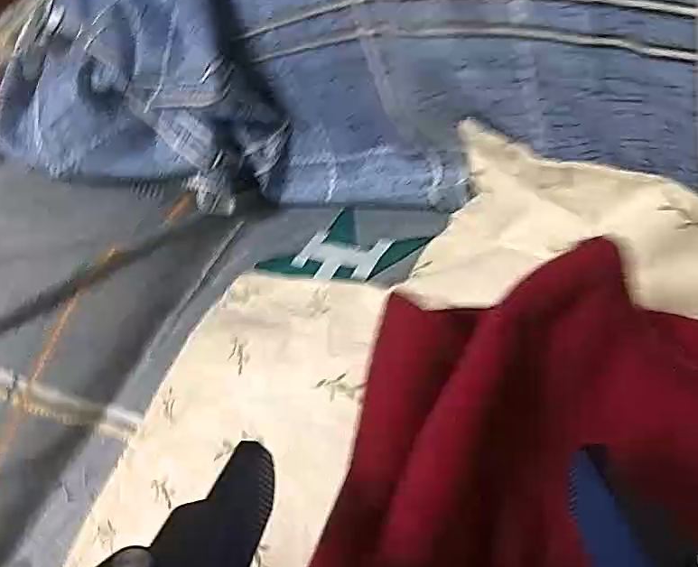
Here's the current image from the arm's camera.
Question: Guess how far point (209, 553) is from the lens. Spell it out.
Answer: Three inches

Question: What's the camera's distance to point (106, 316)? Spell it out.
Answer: Thirteen inches

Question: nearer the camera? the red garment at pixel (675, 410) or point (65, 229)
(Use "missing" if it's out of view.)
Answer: The red garment at pixel (675, 410)

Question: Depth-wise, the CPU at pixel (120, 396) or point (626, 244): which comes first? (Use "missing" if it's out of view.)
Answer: missing

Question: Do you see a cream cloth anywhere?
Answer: Yes

